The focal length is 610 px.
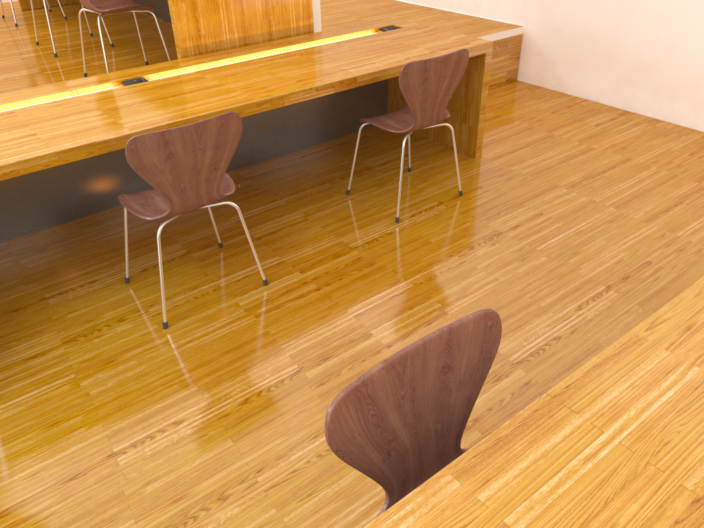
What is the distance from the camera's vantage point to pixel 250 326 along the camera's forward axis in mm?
2136

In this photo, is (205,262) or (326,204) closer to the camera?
(205,262)

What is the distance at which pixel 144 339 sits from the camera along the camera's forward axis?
2085 millimetres

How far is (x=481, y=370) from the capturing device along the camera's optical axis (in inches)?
43.6

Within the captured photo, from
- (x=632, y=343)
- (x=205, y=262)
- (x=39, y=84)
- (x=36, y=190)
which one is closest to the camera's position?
(x=632, y=343)

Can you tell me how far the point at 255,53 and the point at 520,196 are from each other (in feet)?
4.71

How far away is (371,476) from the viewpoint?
39.6 inches

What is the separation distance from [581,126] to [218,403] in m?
2.85

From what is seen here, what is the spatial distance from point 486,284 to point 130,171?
1732 millimetres

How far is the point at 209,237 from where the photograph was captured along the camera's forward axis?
8.70 ft

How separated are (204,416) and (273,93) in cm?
126

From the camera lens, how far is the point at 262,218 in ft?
9.14

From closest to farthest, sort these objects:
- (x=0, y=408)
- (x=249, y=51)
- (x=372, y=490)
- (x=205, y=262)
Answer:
(x=372, y=490)
(x=0, y=408)
(x=205, y=262)
(x=249, y=51)

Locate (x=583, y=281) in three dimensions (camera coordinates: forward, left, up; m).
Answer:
(2.32, -0.88, -0.07)

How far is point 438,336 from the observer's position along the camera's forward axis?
1016mm

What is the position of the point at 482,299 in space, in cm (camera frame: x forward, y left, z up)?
(224, -48, -13)

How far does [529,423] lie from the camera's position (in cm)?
96

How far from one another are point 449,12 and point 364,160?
2079 millimetres

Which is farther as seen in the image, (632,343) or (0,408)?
(0,408)

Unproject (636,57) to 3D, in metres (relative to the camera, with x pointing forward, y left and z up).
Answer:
(3.71, -1.74, 1.26)

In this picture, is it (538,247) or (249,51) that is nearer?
(538,247)

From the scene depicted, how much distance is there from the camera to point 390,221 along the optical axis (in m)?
2.74

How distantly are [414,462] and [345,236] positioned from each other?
5.36 feet
